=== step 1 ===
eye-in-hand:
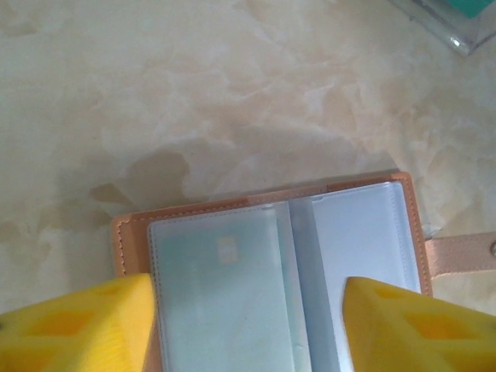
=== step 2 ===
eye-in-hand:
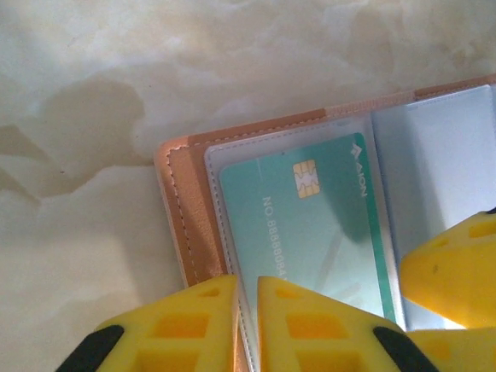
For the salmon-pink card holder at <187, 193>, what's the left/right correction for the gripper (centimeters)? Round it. Left: 2 centimeters.
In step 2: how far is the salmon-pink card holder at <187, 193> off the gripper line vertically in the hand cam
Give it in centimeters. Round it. Up: 2 centimeters.
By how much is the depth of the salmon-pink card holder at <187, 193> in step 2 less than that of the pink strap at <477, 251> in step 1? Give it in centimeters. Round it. 9 centimeters.
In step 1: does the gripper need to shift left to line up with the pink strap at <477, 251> Nope.
